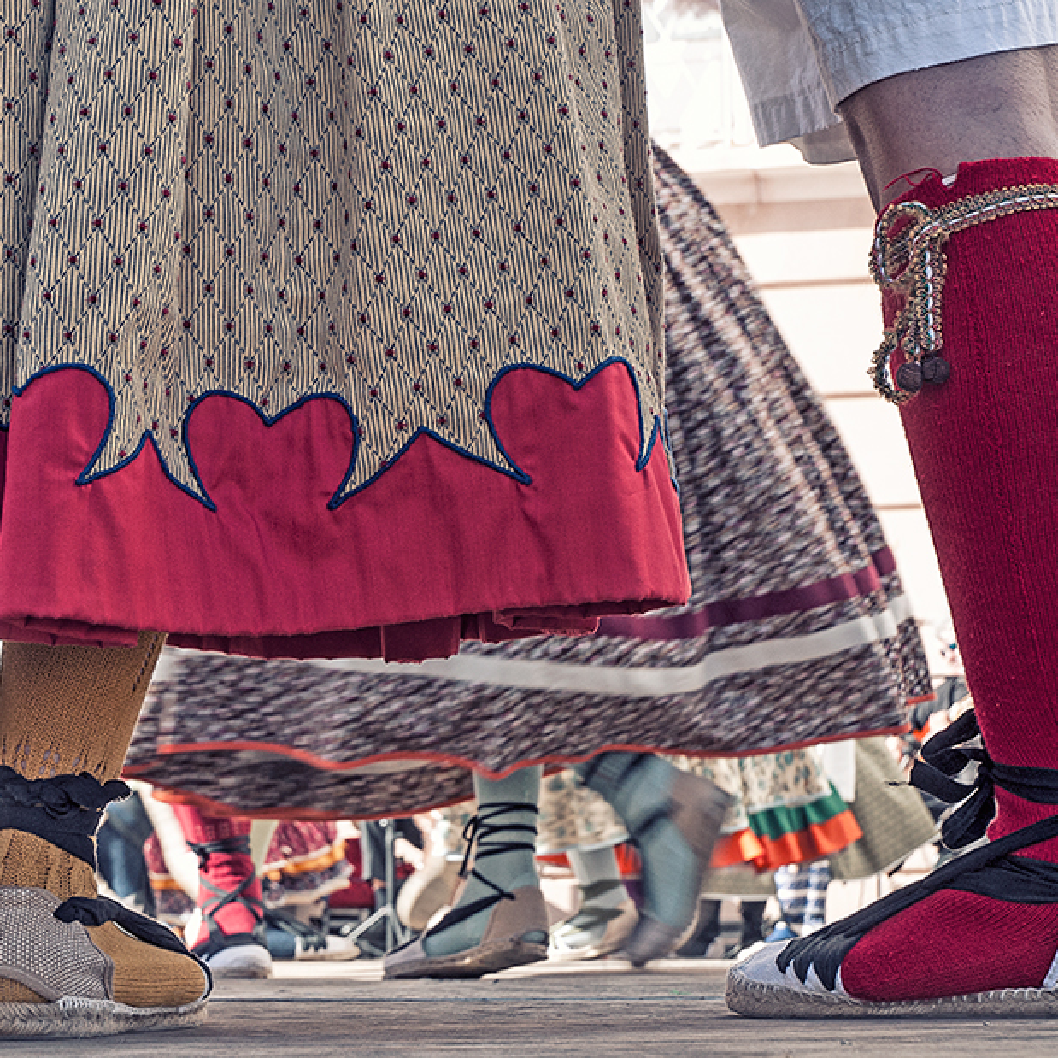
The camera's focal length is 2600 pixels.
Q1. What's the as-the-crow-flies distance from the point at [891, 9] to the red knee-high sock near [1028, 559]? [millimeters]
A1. 343 mm

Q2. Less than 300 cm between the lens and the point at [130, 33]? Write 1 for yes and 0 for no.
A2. 1

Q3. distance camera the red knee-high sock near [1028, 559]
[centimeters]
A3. 154.4 cm

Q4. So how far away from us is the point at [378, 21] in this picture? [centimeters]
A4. 155.1 cm

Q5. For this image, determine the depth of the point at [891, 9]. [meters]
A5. 1.578 m

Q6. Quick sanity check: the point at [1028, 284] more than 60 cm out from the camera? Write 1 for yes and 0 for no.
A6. 1

